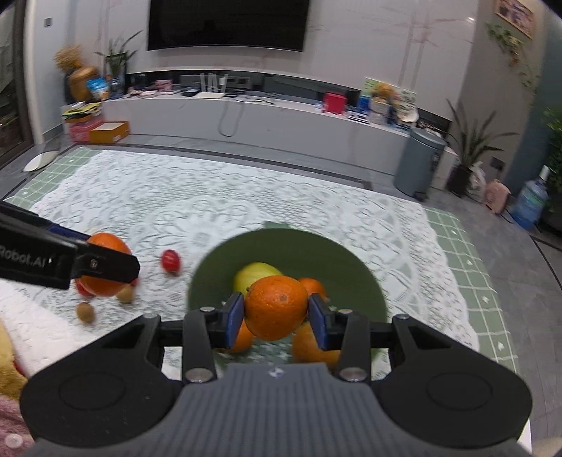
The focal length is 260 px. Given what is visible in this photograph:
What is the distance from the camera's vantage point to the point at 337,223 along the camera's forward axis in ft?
1.566

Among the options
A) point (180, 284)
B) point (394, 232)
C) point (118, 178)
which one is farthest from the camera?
point (118, 178)

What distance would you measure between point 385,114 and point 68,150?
244.5cm

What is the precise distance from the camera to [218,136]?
1735 millimetres

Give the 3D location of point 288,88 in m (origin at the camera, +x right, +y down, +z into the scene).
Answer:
(0.087, -1.089, 1.723)

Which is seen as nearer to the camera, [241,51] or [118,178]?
[118,178]

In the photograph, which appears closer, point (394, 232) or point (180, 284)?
point (180, 284)

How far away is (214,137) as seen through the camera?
1.745m

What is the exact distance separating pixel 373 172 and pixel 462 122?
86.8cm

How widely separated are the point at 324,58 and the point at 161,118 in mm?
1258

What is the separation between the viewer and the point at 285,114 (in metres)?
1.573

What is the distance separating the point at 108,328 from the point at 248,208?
1.037ft

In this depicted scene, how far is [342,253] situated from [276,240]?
8.0 centimetres

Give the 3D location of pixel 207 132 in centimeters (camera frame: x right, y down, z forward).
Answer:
(-49.7, -73.8, 172.8)

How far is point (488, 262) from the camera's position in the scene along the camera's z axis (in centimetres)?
111.0

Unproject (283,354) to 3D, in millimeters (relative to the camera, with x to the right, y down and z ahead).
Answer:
(7, 133, 278)

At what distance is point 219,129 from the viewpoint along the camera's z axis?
67.09 inches

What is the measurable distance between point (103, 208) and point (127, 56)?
82.01 inches

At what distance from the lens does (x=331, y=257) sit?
311 mm

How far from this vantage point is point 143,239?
38.8cm

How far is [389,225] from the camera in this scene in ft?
1.627

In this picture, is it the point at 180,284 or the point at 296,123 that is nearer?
the point at 180,284

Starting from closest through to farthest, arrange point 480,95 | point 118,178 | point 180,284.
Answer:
point 180,284 < point 118,178 < point 480,95
